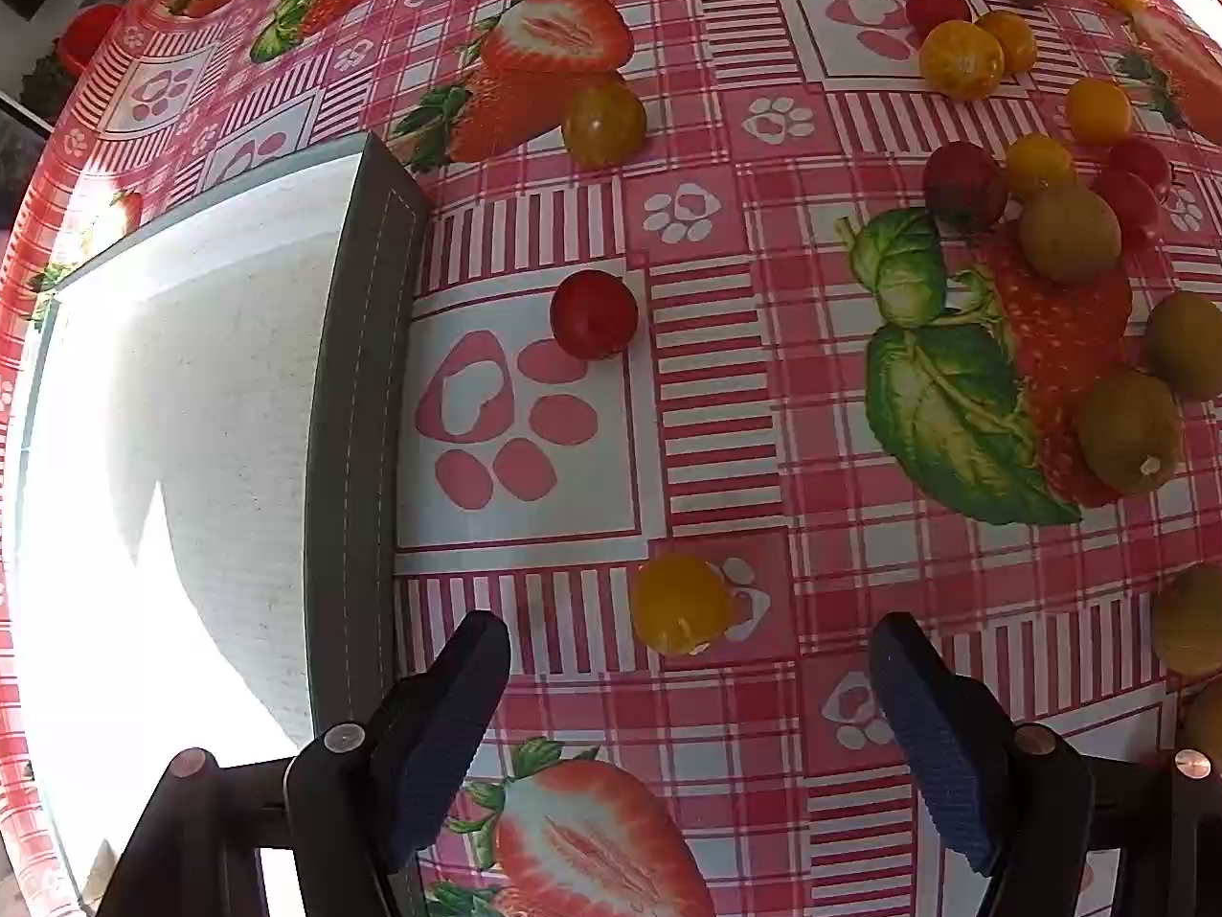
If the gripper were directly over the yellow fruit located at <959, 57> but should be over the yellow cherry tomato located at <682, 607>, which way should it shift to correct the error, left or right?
left
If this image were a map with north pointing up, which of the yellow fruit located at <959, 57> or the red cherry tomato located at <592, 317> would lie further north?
the yellow fruit
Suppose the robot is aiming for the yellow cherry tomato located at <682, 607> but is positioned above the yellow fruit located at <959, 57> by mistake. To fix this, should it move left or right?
left
